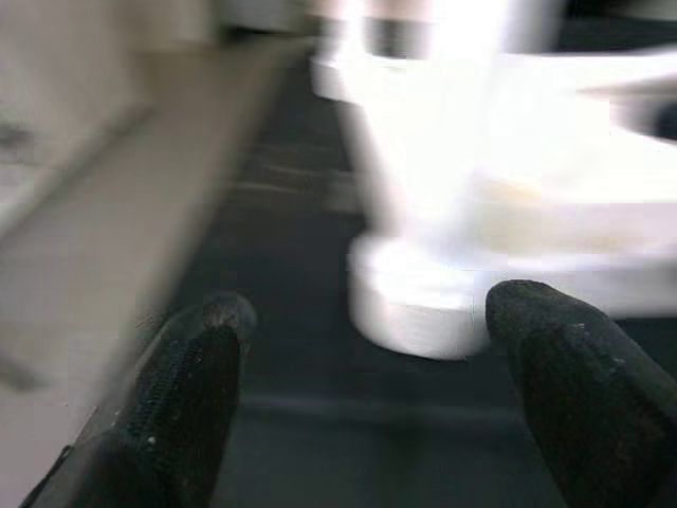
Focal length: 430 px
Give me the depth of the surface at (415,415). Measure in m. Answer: ~0.179 metres
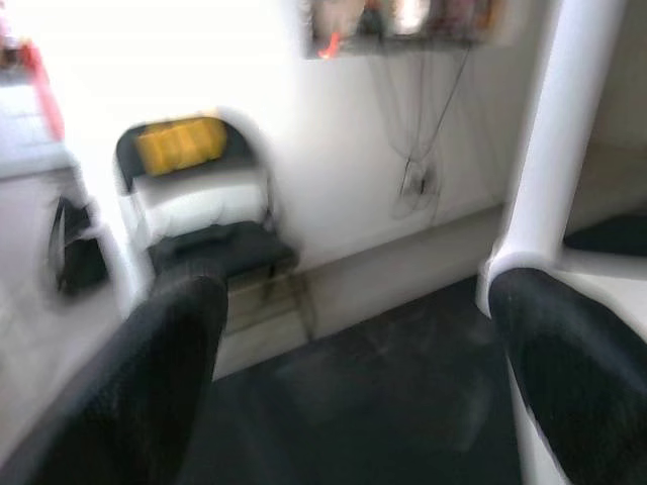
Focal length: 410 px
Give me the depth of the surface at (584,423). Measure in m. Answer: ~0.068 metres
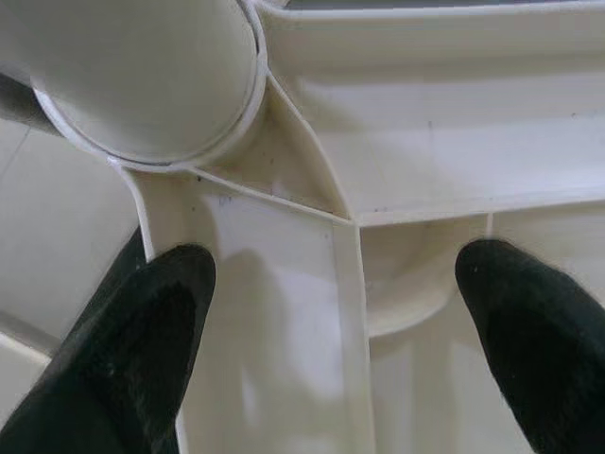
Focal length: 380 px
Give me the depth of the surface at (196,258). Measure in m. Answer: ~0.088 metres
